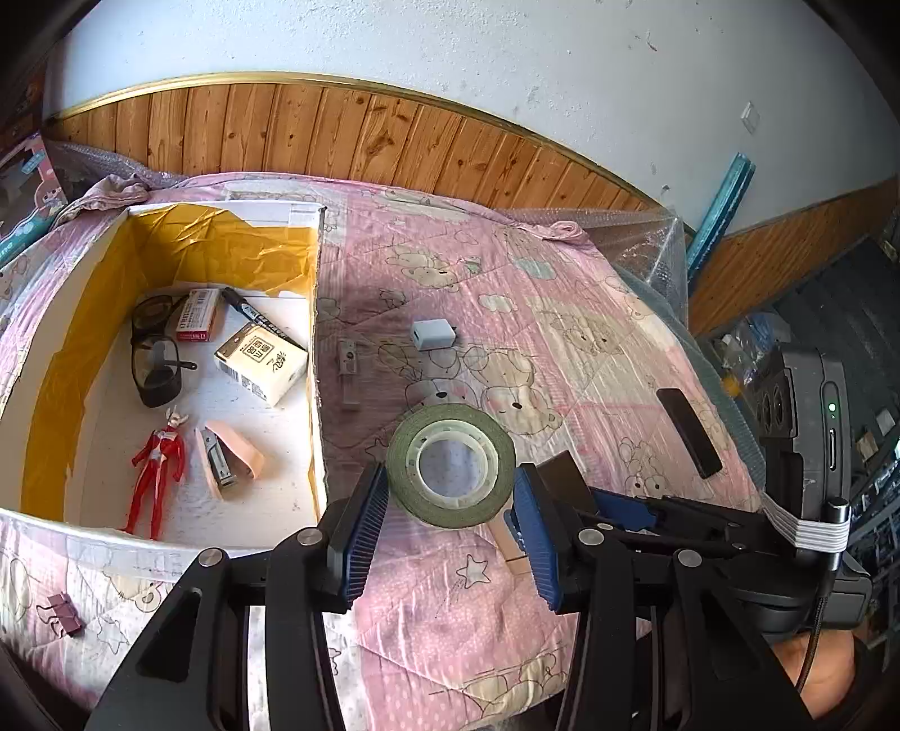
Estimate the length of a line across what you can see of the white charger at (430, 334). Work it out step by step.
Actual size ~ 5.0 cm
Edges: (411, 337), (455, 332)
Size in the image = sqrt((455 - 411)**2 + (337 - 332)**2) = 44 px
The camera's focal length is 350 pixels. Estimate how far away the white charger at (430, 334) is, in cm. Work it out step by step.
Distance from the camera = focal length * actual size / size in the image = 350 * 5.0 / 44 = 39.8 cm
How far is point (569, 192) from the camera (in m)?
0.72
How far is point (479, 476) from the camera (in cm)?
12.4
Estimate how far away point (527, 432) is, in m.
0.36
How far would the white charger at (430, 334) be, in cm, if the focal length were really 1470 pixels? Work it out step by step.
Distance from the camera = focal length * actual size / size in the image = 1470 * 5.0 / 44 = 167.0 cm
